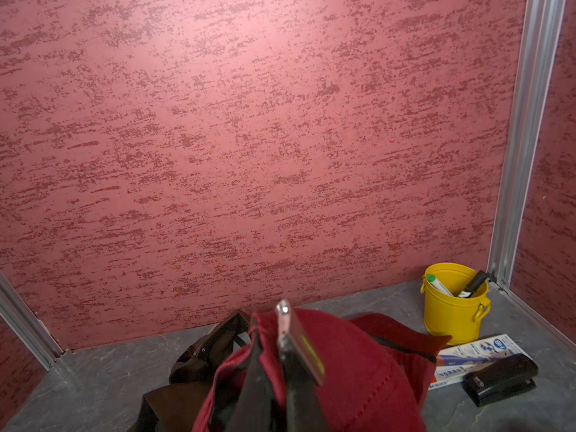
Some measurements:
Q: Estimate, in the real 3D scene, the distance from the point at column 30, row 140 to the point at column 416, row 257.
A: 855 millimeters
Q: Can you estimate how far the point at column 356, row 228 is from the point at column 133, row 198?
A: 492 millimeters
Q: How far does the camera sit from the point at column 245, row 303?
A: 637 millimeters
Q: Which of these is closer to the viewer: the point at column 30, row 140 or the point at column 416, row 257?
A: the point at column 30, row 140
